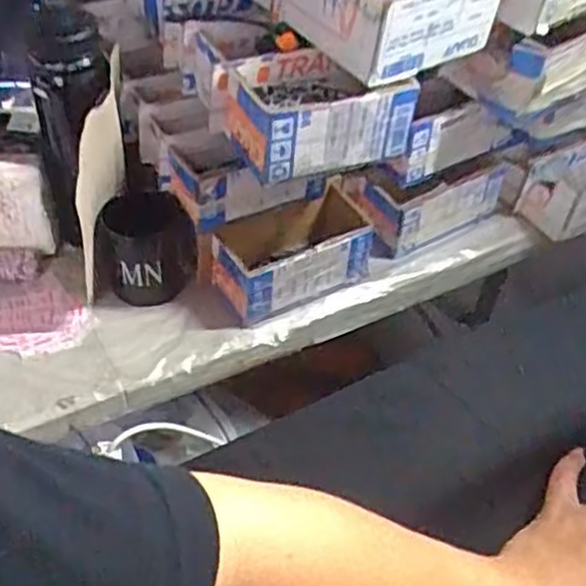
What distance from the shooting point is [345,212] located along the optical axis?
89.2 centimetres

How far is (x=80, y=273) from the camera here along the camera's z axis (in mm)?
887

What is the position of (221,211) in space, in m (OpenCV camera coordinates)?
(-0.074, -0.082, 0.780)

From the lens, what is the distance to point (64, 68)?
730 millimetres

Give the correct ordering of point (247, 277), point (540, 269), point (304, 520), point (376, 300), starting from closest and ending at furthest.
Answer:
point (304, 520)
point (247, 277)
point (376, 300)
point (540, 269)

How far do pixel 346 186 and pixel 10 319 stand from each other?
1.352ft

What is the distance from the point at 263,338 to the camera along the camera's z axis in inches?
32.35

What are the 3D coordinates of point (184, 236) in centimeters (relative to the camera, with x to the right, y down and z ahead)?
(-11.6, -5.9, 80.8)

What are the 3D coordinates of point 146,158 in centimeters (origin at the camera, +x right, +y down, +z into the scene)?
(-16.5, -14.9, 84.8)

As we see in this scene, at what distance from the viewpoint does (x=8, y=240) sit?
2.861 ft

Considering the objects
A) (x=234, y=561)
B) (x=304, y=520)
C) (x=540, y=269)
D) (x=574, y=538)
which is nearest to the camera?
(x=234, y=561)

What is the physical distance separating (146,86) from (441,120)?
12.70 inches

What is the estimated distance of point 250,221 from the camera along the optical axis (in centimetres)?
85.2

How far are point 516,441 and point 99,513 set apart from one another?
402mm

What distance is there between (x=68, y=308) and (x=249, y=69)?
334mm

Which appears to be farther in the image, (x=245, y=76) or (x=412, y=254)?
(x=412, y=254)

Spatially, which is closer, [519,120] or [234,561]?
[234,561]

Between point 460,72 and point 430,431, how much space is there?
0.502 m

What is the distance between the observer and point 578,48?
781 mm

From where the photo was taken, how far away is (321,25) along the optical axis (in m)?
0.713

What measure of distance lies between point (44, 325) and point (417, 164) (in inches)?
17.86

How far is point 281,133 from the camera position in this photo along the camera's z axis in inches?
26.60

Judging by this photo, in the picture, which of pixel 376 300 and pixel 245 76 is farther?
pixel 376 300
